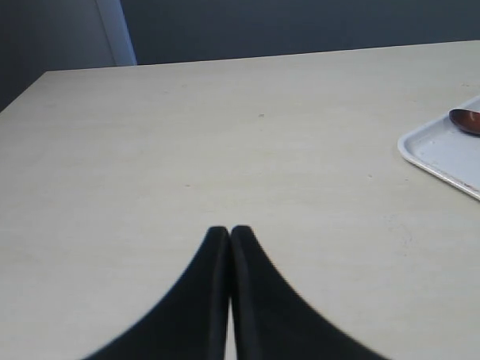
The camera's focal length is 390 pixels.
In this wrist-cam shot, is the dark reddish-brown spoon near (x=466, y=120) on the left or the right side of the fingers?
right
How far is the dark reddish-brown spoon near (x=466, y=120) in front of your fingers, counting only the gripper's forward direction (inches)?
12.6
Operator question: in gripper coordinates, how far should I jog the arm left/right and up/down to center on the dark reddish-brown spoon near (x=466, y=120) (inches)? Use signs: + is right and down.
[10.5, 1.9]
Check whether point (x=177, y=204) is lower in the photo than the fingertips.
no
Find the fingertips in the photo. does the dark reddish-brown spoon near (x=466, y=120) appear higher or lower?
higher
